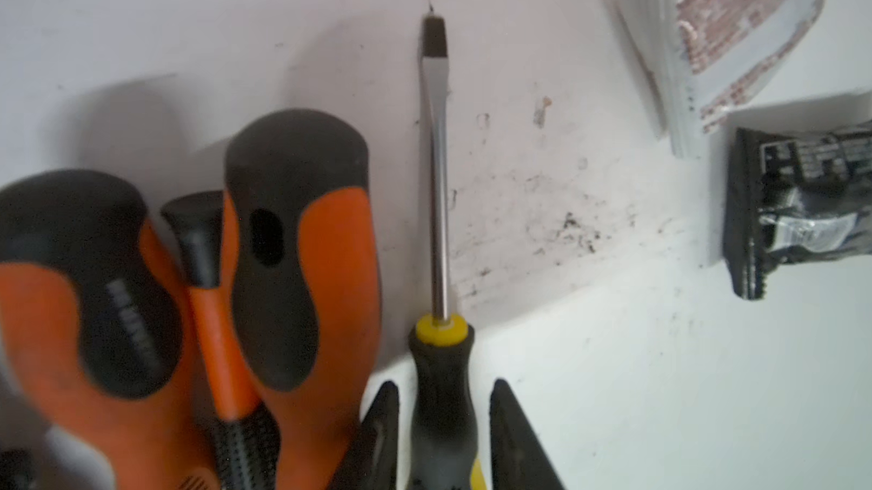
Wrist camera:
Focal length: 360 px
### If the arm was aimed at the black-and-yellow screwdriver at column 440, row 185 but stopped at the black packet at column 824, row 202, on which side of its target did it miss, left or right?
right

### Suppose a toy car drives from the pale packet at column 734, row 28 straight to the photo's right side. Does it have to cross the middle of the photo?
no

### If a laser pointer held at the black-and-yellow screwdriver at column 440, row 185 put its dot on the pale packet at column 734, row 28, in which direction across the image was it shining, right or left?
right

